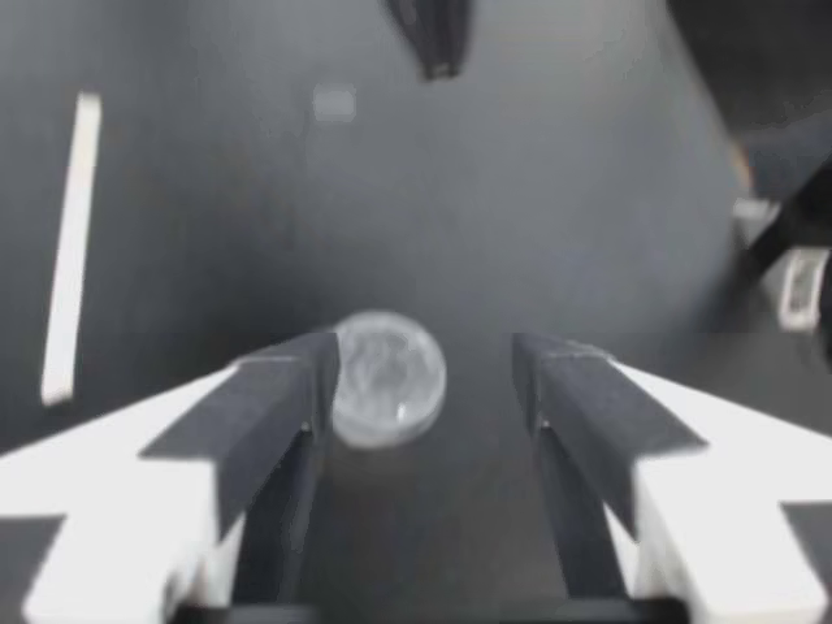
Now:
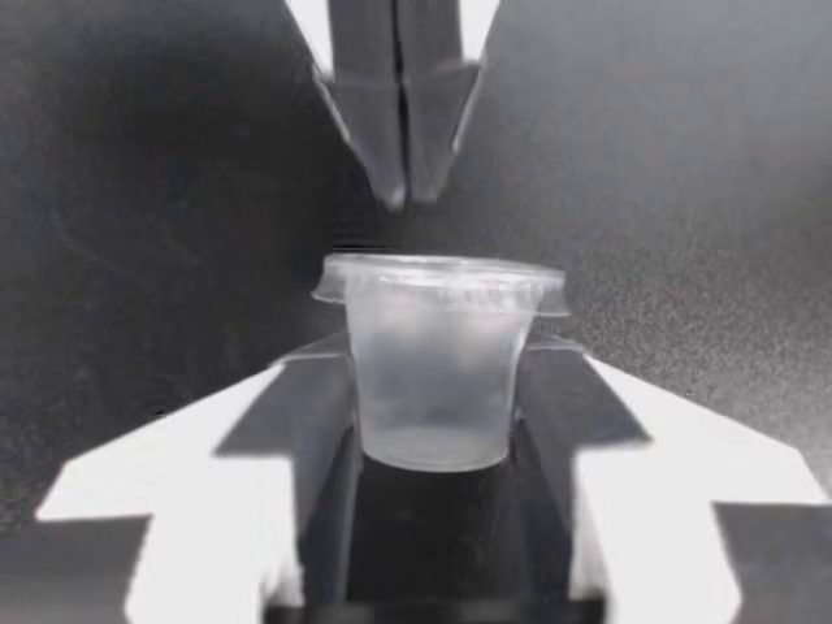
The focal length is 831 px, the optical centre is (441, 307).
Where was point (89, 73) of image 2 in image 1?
[206, 286]
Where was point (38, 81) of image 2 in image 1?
[181, 290]
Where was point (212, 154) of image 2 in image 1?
[271, 319]
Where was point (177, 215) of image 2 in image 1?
[254, 347]
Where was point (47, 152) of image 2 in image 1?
[186, 323]
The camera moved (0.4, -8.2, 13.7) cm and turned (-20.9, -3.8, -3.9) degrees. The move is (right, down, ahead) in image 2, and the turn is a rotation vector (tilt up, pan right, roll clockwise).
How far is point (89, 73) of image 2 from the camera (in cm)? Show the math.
Same point in image 1: (206, 286)
Lens distortion: small
Corrected for the turn = (206, 286) rotated by (20.9, 3.8, 3.9) degrees = (261, -47)
Shift in x = 261 − 89 = 172 px
Pixels from centre = 261 − 441 = -180 px
Depth = (focal length × move right − pixels from centre × move ahead) ÷ shift = (831 × 0.4 − (-180) × 13.7) ÷ 172 = (332.4 − (-2466)) ÷ 172 = 2798.4 ÷ 172 = 16.3 cm
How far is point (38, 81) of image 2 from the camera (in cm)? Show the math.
Same point in image 1: (181, 290)
Lens distortion: small
Corrected for the turn = (181, 290) rotated by (20.9, 3.8, 3.9) degrees = (235, -44)
Shift in x = 235 − 38 = 197 px
Pixels from centre = 235 − 441 = -206 px
Depth = (focal length × move right − pixels from centre × move ahead) ÷ shift = (831 × 0.4 − (-206) × 13.7) ÷ 197 = (332.4 − (-2822.2)) ÷ 197 = 3154.6 ÷ 197 = 16.0 cm
